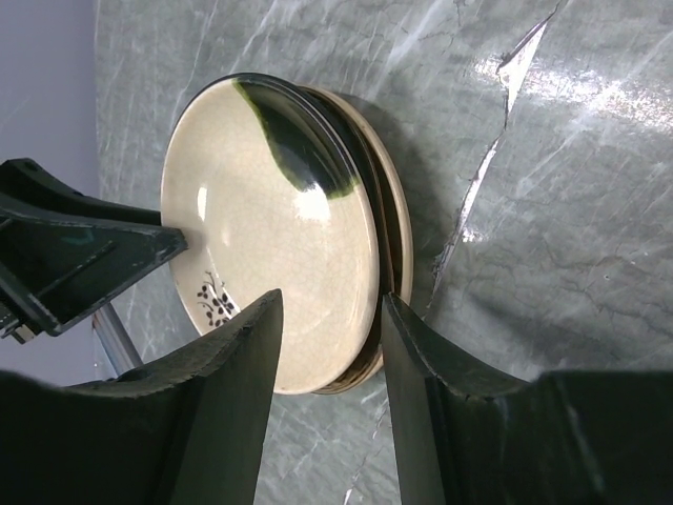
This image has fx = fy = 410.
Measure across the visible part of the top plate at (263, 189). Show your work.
Physical span ≈ 14.3 cm
Edge pixels: (240, 75), (299, 392)
Apparent span = √((299 − 240)² + (392 − 75)²) = 322 px
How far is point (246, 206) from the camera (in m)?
0.22
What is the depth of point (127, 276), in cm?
23.5
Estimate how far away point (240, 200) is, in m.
0.22
